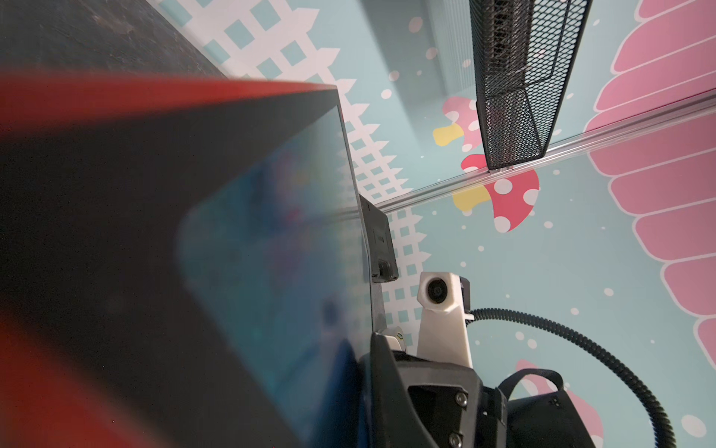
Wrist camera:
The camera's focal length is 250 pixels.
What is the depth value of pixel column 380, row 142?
around 23.3 inches
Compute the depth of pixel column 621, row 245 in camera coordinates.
around 23.6 inches
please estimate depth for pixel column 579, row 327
around 23.3 inches
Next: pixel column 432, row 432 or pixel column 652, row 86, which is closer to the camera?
pixel column 432, row 432
